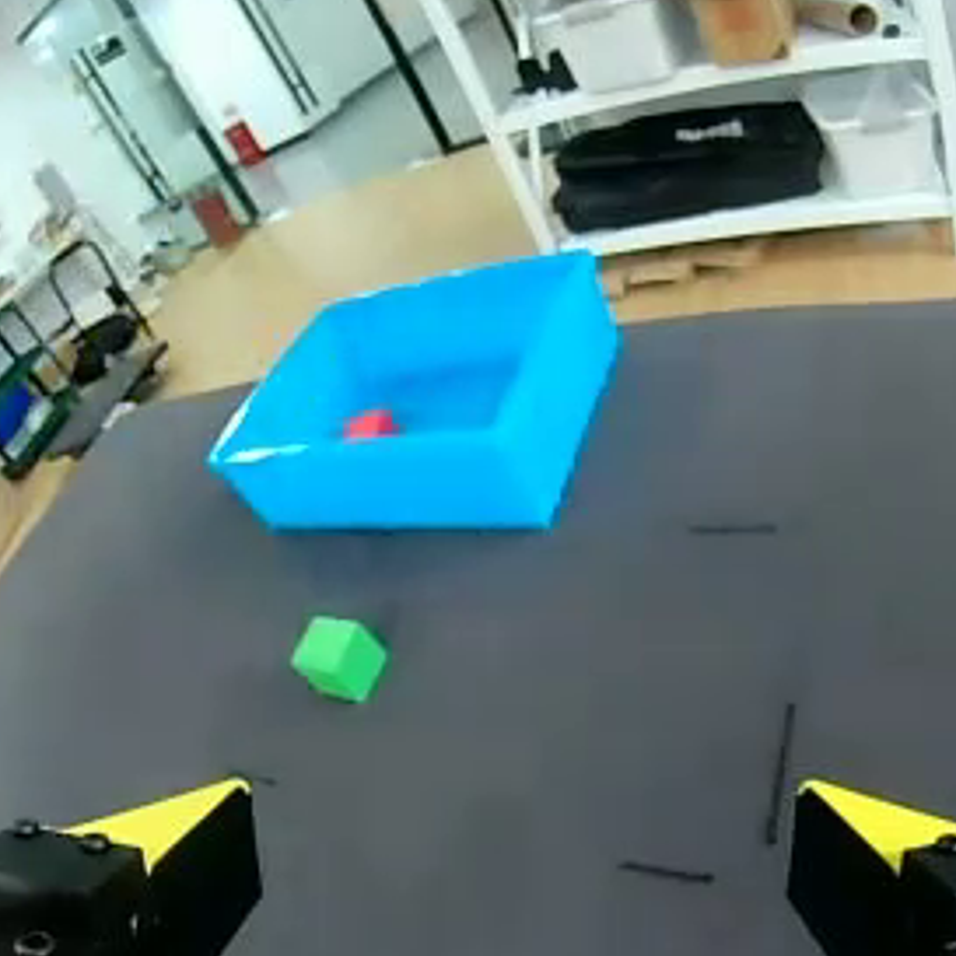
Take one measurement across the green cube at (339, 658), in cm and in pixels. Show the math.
True span ≈ 4.7 cm
Edges: (298, 637), (379, 678)
Span in the image = √((379 - 298)² + (678 - 637)²) = 91 px
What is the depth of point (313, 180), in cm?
372.0
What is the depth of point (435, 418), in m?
0.498
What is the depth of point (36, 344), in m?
3.374
